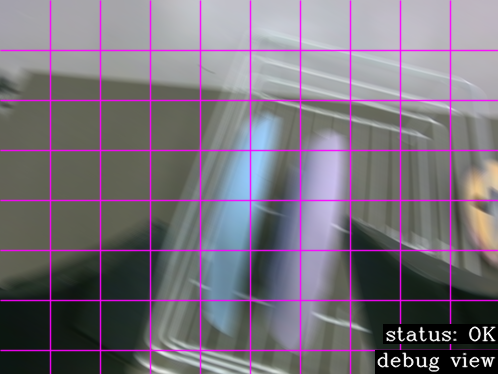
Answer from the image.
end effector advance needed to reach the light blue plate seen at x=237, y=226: 1.0in
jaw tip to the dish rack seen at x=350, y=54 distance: 15.0in
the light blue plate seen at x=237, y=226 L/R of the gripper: left
